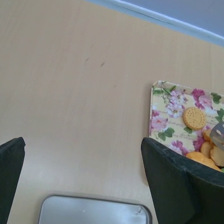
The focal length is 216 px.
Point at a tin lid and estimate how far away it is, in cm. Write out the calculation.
Position in the image: (92, 222)
Endpoints: (38, 221), (151, 221)
Apparent size = 151 - 38 = 113 px
Real size ≈ 18.5 cm
Distance = focal length × real size / apparent size = 216 × 18.5 / 113 = 35.4 cm
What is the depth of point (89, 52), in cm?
45.2
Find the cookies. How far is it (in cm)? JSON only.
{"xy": [194, 117], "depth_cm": 43.0}
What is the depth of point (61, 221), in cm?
33.2
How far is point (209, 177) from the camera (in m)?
0.078
